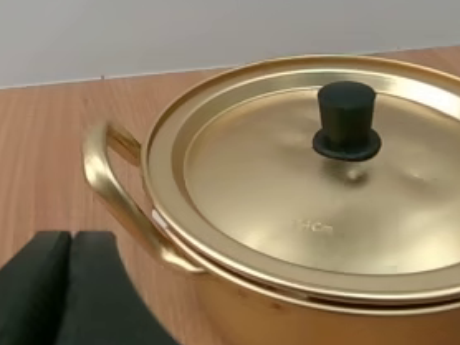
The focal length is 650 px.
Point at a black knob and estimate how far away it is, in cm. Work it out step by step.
Pixel: (348, 139)
Edges: (347, 81), (347, 160)
Size in pixels = 160 - 81 = 79 px
Real size ~ 3.2 cm
Distance = focal length * real size / size in pixels = 650 * 3.2 / 79 = 26.3 cm
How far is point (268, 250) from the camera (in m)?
0.228
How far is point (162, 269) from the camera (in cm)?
31.8
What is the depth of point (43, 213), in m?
0.366
